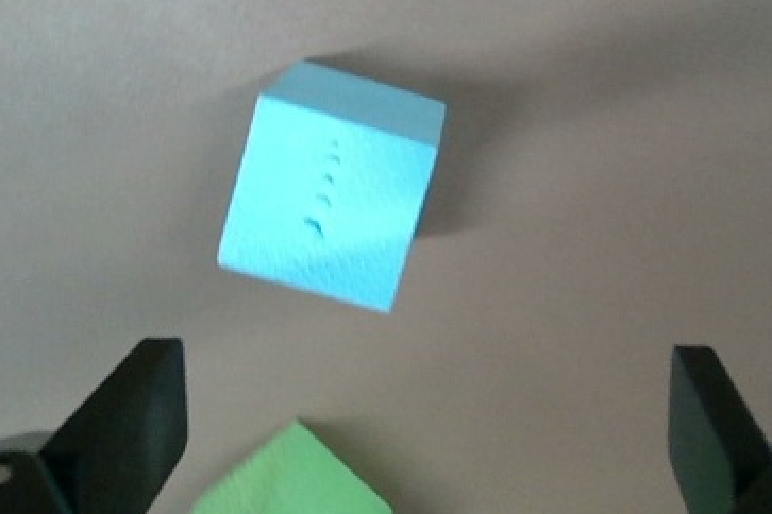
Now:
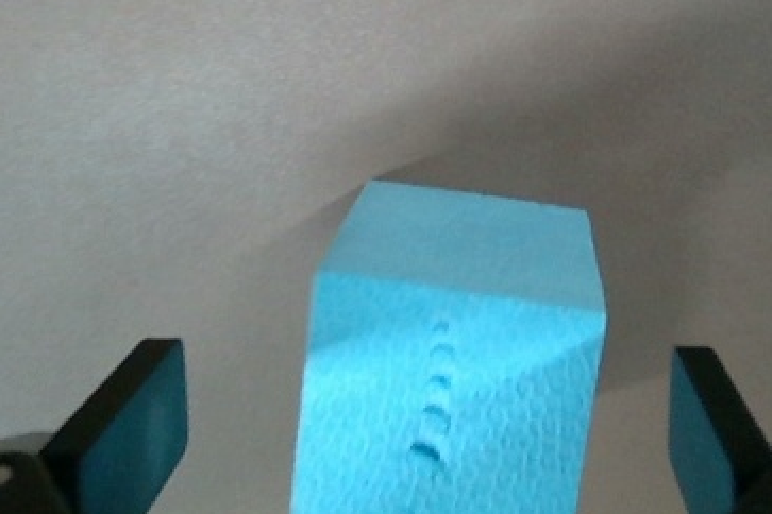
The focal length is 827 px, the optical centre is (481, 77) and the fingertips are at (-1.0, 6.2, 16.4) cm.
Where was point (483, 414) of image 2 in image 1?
[352, 203]
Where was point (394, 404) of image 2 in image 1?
[296, 189]
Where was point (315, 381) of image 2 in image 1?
[248, 165]
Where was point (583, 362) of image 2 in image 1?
[419, 178]
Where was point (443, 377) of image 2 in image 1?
[330, 176]
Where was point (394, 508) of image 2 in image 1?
[286, 257]
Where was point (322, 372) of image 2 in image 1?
[253, 160]
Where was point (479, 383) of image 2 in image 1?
[352, 183]
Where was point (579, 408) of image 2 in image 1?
[412, 205]
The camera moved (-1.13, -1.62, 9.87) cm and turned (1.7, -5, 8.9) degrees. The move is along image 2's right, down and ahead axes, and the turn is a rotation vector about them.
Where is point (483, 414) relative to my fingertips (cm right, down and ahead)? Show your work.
Same point in image 1: (352, 203)
Lens distortion: small
Corrected for the turn = (352, 203) rotated by (-1.7, 5, -8.9) degrees = (447, 240)
Shift in y = 240 - 414 = -174 px
Pixels from centre = 240 - 77 = 163 px
Depth = (focal length × move down - pixels from centre × move ahead) / shift = (827 × (-1.62) - 163 × 9.87) / (-174) = (-1339.74 - 1608.81) / (-174) = -2948.55 / (-174) = 16.9 cm
Right of the camera = (x - centre x) × depth / focal length = (483 - 481) × 16.9 / 827 = 0.0 cm
Down from the camera = (y - centre y) × depth / focal length = (414 - 77) × 16.9 / 827 = 6.9 cm
Offset = (right, down, depth) - fingertips = (0.0, 6.9, 16.9) - (-1.0, 6.2, 16.4) = (1.0, 0.7, 0.5) cm
Is that point where the fingertips would close? maybe
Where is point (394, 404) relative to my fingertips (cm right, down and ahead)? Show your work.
Same point in image 1: (296, 189)
Lens distortion: small
Corrected for the turn = (296, 189) rotated by (-1.7, 5, -8.9) degrees = (391, 234)
Shift in y = 234 - 404 = -170 px
Pixels from centre = 234 - 77 = 157 px
Depth = (focal length × move down - pixels from centre × move ahead) / shift = (827 × (-1.62) - 157 × 9.87) / (-170) = (-1339.74 - 1549.59) / (-170) = -2889.33 / (-170) = 17.0 cm
Right of the camera = (x - centre x) × depth / focal length = (394 - 481) × 17.0 / 827 = -1.8 cm
Down from the camera = (y - centre y) × depth / focal length = (404 - 77) × 17.0 / 827 = 6.7 cm
Offset = (right, down, depth) - fingertips = (-1.8, 6.7, 17.0) - (-1.0, 6.2, 16.4) = (-0.8, 0.5, 0.6) cm
Is that point where the fingertips would close? maybe
